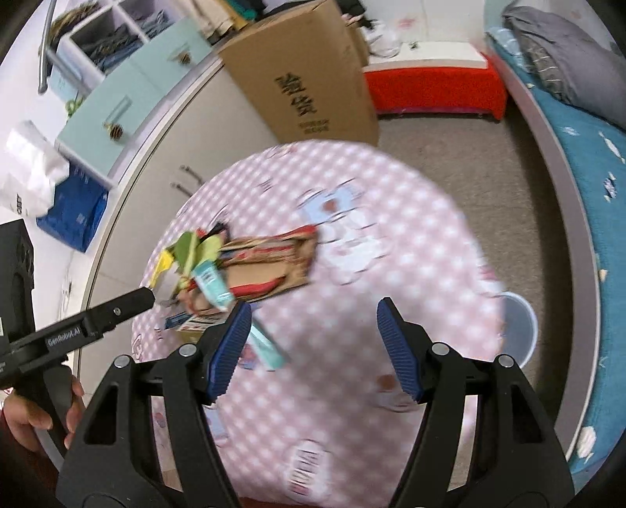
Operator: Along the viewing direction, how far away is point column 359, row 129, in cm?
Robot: 100.6
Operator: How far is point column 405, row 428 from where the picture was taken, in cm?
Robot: 15.8
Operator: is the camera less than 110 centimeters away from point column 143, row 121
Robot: yes
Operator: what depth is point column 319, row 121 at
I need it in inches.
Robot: 39.1
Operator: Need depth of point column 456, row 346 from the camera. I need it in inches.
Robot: 6.9
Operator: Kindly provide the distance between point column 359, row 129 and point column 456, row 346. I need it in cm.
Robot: 102.8
